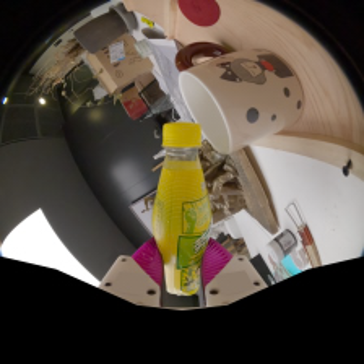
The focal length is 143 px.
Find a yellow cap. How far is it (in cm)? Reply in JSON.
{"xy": [180, 135], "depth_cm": 9.7}
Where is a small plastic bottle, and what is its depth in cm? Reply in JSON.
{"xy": [183, 208], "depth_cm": 10.1}
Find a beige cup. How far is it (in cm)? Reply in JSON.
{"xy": [244, 101], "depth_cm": 7.3}
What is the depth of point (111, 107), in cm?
208.3
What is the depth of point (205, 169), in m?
0.38
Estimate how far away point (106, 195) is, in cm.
248.3
